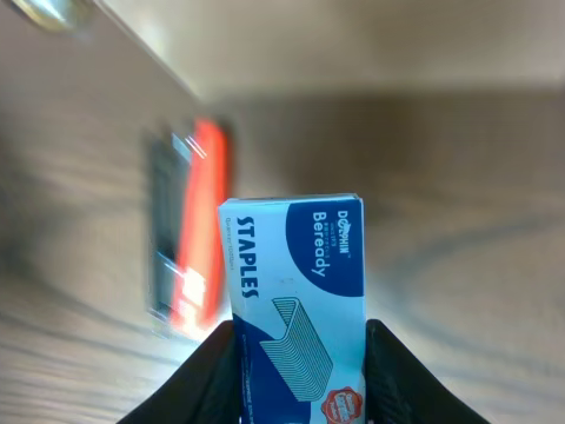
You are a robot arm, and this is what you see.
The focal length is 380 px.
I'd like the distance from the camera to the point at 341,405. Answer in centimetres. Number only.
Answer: 8.2
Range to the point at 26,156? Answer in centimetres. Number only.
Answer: 23.2
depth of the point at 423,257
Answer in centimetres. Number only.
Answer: 19.6
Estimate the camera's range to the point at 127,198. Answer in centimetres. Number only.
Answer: 22.1
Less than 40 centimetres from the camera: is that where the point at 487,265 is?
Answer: yes
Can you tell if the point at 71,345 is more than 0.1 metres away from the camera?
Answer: yes
